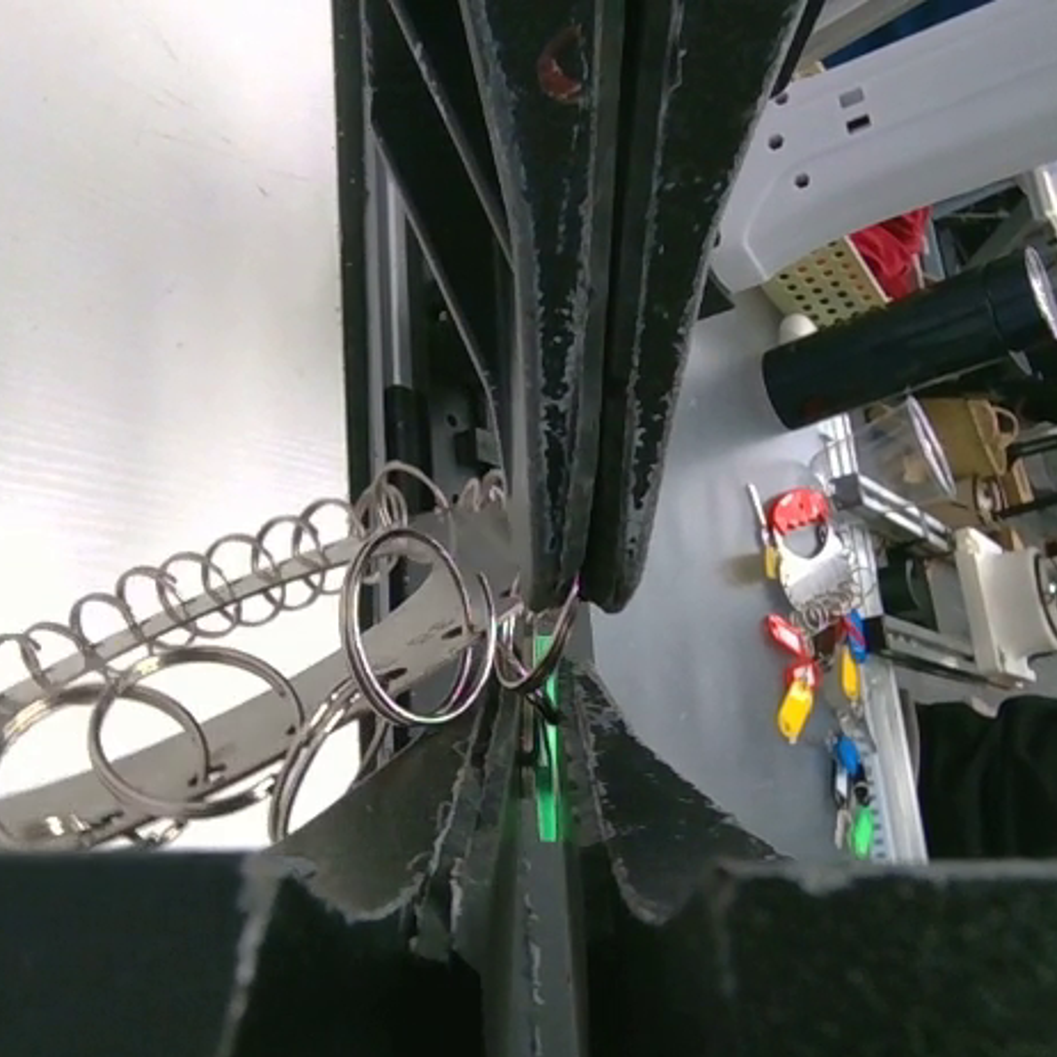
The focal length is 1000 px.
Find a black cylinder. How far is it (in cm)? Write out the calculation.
Position in the image: (982, 314)
Edge pixels: (767, 395), (1048, 291)
Size in the image = √((1048 − 767)² + (395 − 291)²) = 300 px
True size ≈ 20.7 cm
Distance = focal length × true size ÷ size in the image = 1000 × 20.7 ÷ 300 = 69.0 cm
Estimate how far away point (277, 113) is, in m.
0.430
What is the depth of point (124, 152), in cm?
36.1
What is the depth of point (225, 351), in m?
0.376
